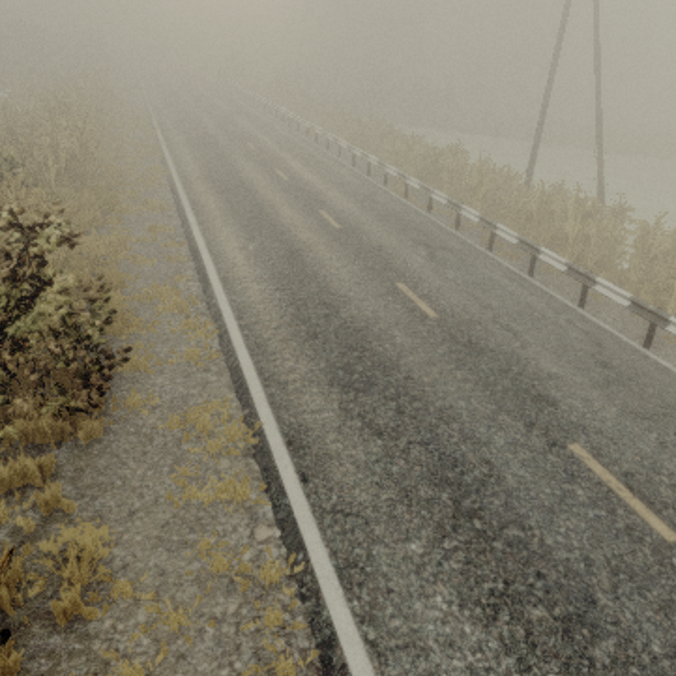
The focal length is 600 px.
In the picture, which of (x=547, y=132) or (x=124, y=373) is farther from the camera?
(x=547, y=132)

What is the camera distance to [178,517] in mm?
6545

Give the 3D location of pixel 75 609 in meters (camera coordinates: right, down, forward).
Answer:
(-2.17, 2.27, 5.46)

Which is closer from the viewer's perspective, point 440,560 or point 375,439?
point 440,560

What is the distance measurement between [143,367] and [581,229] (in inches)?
448

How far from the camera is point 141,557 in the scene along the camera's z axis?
6.06 meters

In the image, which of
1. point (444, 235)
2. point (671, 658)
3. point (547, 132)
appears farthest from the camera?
point (547, 132)

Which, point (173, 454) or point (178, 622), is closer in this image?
point (178, 622)

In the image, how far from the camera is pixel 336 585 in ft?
18.5

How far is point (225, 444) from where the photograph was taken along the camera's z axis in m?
7.61

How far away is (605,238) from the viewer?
52.4 ft

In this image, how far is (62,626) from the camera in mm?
5360

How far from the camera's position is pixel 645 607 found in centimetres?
539

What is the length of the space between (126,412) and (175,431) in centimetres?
78

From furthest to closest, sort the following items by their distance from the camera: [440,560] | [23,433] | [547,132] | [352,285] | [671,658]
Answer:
[547,132], [352,285], [23,433], [440,560], [671,658]

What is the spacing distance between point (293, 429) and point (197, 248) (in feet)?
24.4

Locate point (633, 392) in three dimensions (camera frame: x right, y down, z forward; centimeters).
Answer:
(472, 85, 911)

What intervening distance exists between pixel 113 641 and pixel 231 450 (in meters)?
2.50

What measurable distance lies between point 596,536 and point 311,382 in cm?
428

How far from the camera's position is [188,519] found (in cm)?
653

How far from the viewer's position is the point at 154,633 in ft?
17.5
